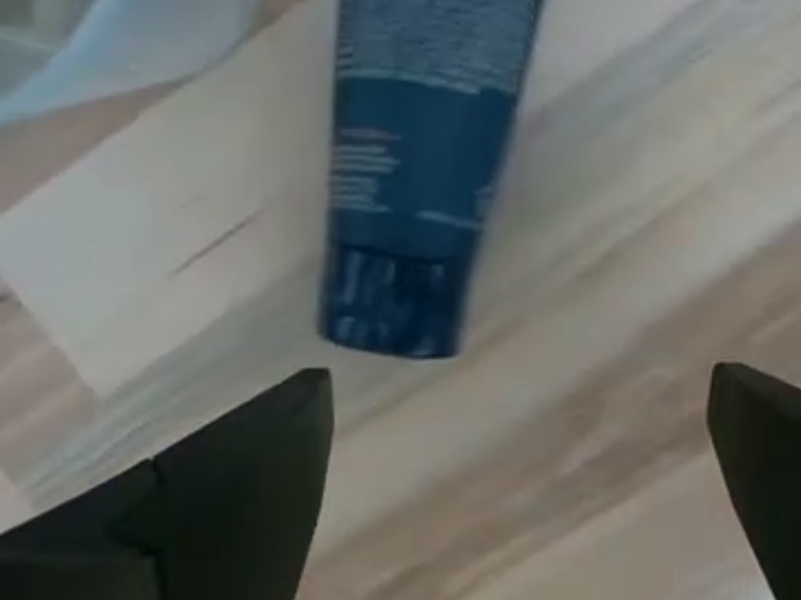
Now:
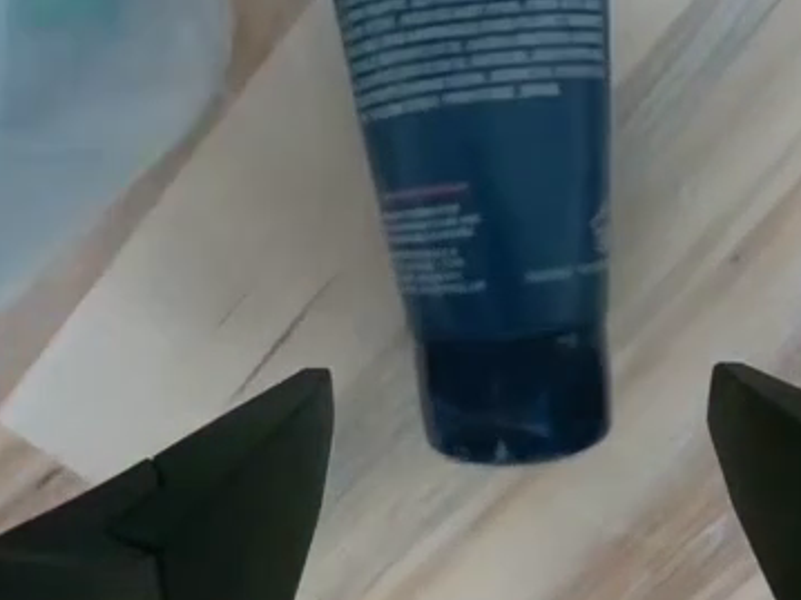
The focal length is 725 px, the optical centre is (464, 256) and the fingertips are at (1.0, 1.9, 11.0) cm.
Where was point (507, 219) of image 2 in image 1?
[418, 170]
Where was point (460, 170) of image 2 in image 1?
[396, 126]
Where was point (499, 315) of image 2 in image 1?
[392, 237]
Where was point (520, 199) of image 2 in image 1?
[432, 159]
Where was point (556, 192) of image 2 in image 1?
[459, 162]
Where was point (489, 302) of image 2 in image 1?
[388, 225]
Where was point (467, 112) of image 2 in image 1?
[411, 88]
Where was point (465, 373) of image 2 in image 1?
[358, 273]
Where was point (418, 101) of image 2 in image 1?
[380, 71]
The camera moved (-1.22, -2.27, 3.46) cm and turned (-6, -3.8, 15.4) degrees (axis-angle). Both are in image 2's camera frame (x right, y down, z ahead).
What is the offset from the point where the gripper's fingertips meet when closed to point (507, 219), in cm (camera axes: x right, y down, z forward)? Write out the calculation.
In image 1: (418, 170)
Lens distortion: small
With the camera's turn undone = (418, 170) rotated by (6, 3.8, -15.4) degrees = (434, 102)
Shift in y = 102 - 219 = -117 px
Pixels from centre = 102 - 256 = -154 px
Depth = (focal length * move down - pixels from centre * move ahead) / shift = (725 * (-2.27) - (-154) * 3.46) / (-117) = (-1645.75 - (-532.84)) / (-117) = -1112.91 / (-117) = 9.5 cm
Right of the camera = (x - centre x) * depth / focal length = (507 - 464) * 9.5 / 725 = 0.6 cm
Down from the camera = (y - centre y) * depth / focal length = (219 - 256) * 9.5 / 725 = -0.5 cm
From the fingertips = (right, down, depth) - fingertips = (0.6, -0.5, 9.5) - (1.0, 1.9, 11.0) = (-0.4, -2.4, -1.5) cm
Between the fingers? no
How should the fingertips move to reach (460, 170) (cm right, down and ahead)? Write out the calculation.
In image 1: (396, 126)
Lens distortion: small
With the camera's turn undone = (396, 126) rotated by (6, 3.8, -15.4) degrees = (400, 65)
Shift in y = 65 - 170 = -105 px
Pixels from centre = 65 - 256 = -191 px
Depth = (focal length * move down - pixels from centre * move ahead) / shift = (725 * (-2.27) - (-191) * 3.46) / (-105) = (-1645.75 - (-660.86)) / (-105) = -984.89 / (-105) = 9.4 cm
Right of the camera = (x - centre x) * depth / focal length = (460 - 464) * 9.4 / 725 = -0.1 cm
Down from the camera = (y - centre y) * depth / focal length = (170 - 256) * 9.4 / 725 = -1.1 cm
From the fingertips = (right, down, depth) - fingertips = (-0.1, -1.1, 9.4) - (1.0, 1.9, 11.0) = (-1.1, -3.0, -1.6) cm
Between the fingers? no
